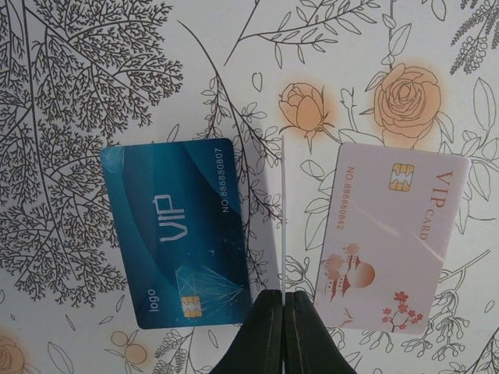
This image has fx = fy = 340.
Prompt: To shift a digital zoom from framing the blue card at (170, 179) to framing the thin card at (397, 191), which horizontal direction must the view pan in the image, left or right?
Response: Right

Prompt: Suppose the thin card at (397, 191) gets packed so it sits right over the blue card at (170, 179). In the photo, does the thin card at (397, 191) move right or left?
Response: Left

